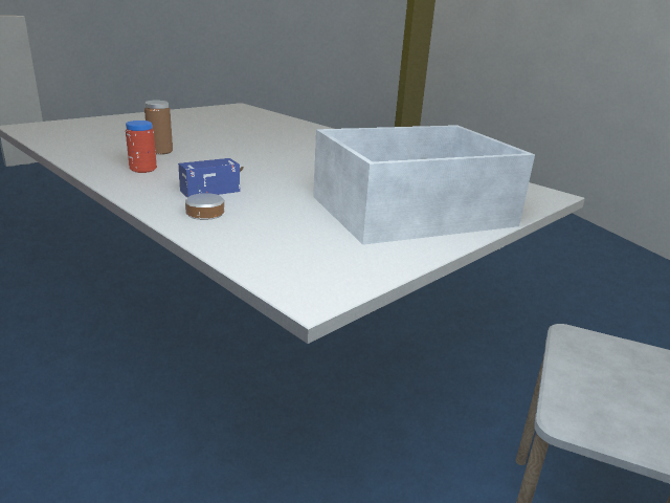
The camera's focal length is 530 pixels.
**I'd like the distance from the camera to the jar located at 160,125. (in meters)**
~1.57 m

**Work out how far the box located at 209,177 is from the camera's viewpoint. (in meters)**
~1.29 m

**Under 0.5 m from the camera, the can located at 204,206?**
No

